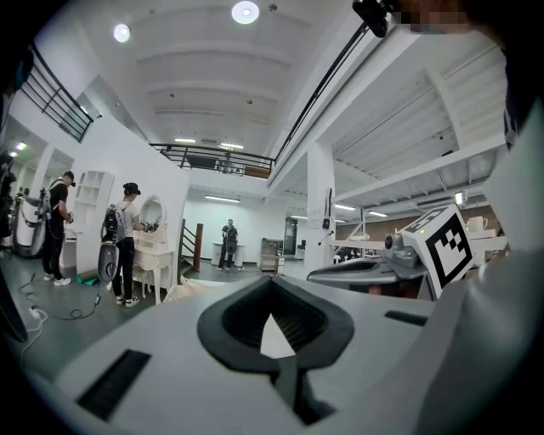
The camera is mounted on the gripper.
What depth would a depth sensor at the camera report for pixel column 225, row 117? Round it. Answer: 15 ft.
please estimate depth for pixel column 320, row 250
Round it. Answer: 4 ft.
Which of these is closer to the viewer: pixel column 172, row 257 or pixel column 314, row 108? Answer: Pixel column 314, row 108.
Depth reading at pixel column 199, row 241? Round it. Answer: 10 ft.
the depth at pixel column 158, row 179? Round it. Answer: 6 ft.
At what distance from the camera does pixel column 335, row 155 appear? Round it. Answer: 7 ft.
